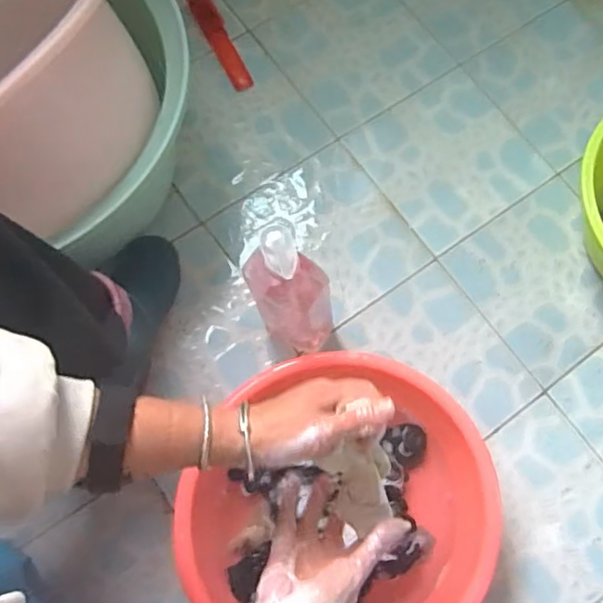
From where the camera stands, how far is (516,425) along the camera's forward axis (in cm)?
77.3

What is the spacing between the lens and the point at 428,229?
2.894ft

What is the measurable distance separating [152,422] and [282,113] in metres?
0.664

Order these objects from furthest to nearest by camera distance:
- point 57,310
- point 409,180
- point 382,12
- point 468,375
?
point 382,12 → point 409,180 → point 468,375 → point 57,310

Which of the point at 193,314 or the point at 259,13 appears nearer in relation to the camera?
the point at 193,314

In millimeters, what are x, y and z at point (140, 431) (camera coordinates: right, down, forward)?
(-105, 88, 413)

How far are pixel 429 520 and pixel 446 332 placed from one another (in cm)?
26.0

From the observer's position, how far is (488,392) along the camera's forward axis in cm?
79.5

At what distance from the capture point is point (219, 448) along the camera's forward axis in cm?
43.0

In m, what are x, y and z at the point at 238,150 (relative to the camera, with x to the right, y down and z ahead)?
(-0.090, -0.231, 0.945)

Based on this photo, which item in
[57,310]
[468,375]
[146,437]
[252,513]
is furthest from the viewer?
[468,375]

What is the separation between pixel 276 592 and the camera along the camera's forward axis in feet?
1.437

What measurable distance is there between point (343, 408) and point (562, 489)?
18.61 inches

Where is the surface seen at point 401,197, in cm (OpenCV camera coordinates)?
(15.7, -15.8, 90.0)

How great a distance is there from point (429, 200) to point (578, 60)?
14.59 inches

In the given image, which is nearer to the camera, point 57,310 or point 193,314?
point 57,310

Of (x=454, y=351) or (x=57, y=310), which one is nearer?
(x=57, y=310)

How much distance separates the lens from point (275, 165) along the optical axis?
930 mm

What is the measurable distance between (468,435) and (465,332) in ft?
0.662

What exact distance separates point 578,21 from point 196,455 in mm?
972

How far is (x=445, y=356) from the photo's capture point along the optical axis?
0.819 m

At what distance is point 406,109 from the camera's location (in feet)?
3.104

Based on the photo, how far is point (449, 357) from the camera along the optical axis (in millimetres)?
818
